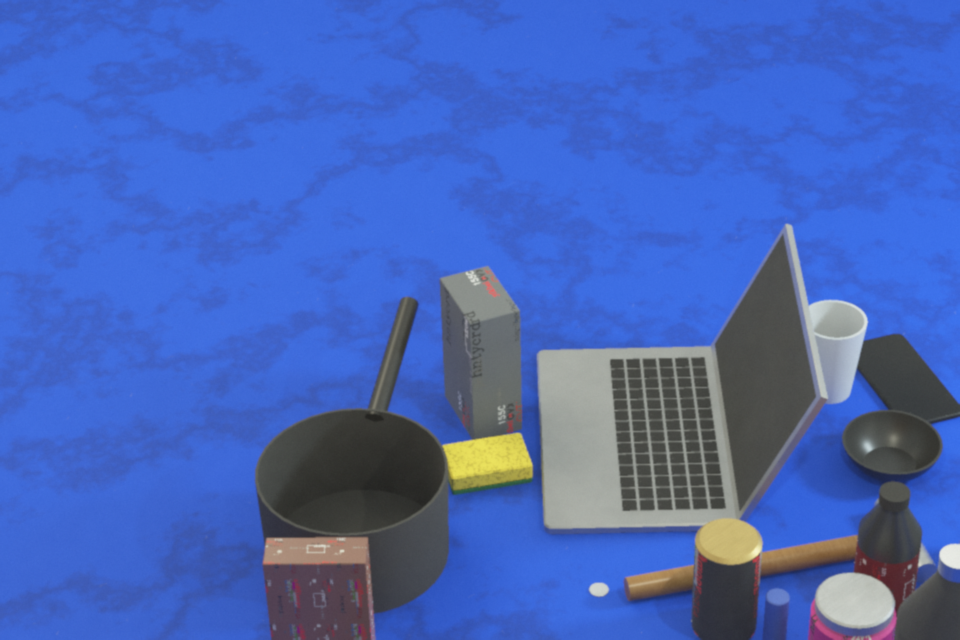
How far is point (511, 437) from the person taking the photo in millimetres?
2418

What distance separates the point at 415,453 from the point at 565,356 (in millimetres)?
301

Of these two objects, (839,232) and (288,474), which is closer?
(288,474)

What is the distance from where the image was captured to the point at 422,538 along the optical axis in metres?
2.214

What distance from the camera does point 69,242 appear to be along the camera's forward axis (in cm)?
278.9

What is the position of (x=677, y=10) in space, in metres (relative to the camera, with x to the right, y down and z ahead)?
(0.294, -0.460, 3.233)

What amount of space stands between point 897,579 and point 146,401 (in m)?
0.899

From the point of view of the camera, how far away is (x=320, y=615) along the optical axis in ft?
6.888

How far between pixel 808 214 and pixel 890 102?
30.7 cm

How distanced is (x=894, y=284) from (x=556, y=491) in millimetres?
574

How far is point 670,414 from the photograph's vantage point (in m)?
2.463

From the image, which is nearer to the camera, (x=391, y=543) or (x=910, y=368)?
(x=391, y=543)

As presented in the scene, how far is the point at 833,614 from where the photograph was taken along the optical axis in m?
2.065

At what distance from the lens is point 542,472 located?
239.3 centimetres

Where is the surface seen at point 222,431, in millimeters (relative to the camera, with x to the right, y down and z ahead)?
(-294, 127, 2479)

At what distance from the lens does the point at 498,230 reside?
9.142ft

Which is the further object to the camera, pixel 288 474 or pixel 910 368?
pixel 910 368
